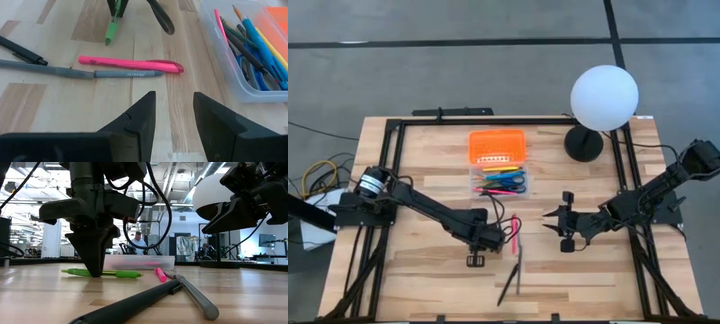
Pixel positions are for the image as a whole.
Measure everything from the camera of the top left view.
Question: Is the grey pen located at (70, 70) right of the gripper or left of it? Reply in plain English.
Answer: Pretty sure it's left.

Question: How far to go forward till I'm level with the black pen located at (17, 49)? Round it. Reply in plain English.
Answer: Estimated 4 inches.

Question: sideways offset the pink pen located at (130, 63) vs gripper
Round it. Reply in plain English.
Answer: 2 inches left to line up with the pink pen located at (130, 63).

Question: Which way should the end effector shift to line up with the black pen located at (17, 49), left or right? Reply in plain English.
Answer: Pretty sure it's left.

